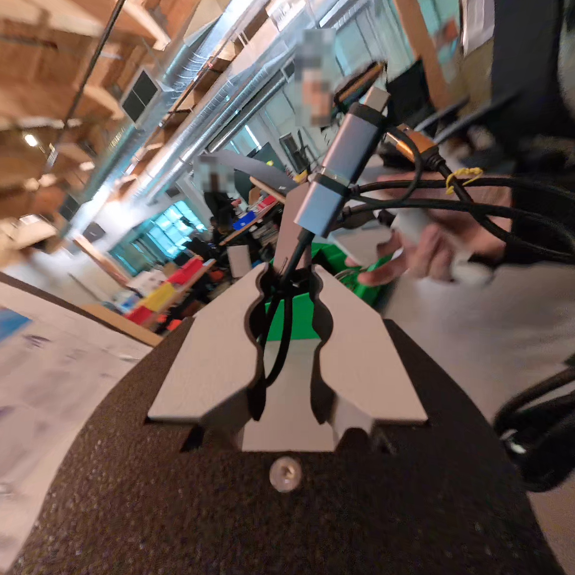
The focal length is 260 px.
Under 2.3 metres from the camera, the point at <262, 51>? no
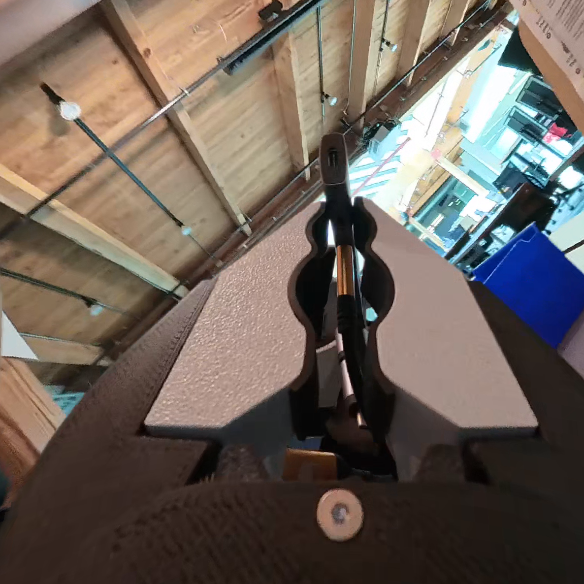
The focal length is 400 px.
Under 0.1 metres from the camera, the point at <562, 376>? yes
